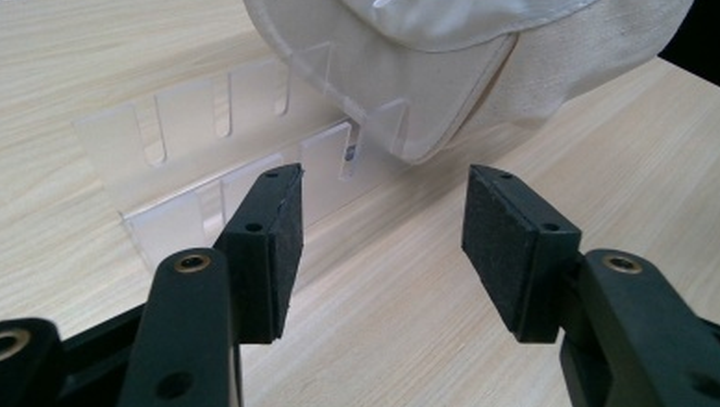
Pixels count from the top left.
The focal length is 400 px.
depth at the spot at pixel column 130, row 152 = 20 cm.
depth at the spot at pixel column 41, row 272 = 20 cm.
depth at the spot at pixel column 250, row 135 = 24 cm.
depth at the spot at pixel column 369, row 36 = 22 cm.
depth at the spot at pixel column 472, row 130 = 16 cm.
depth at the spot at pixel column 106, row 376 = 6 cm.
